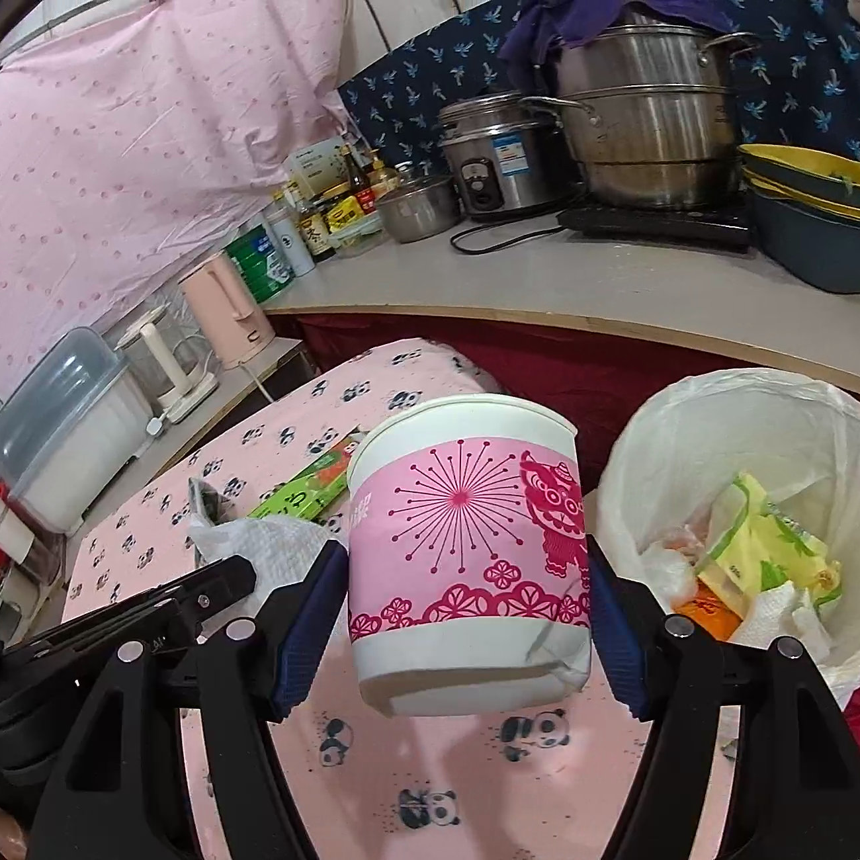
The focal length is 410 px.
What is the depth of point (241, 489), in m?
0.402
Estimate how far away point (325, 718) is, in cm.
20.4
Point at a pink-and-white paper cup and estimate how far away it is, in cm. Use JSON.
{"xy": [465, 556], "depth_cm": 9.4}
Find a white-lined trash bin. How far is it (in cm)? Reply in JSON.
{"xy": [657, 437], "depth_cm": 28.1}
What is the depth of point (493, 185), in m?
0.637
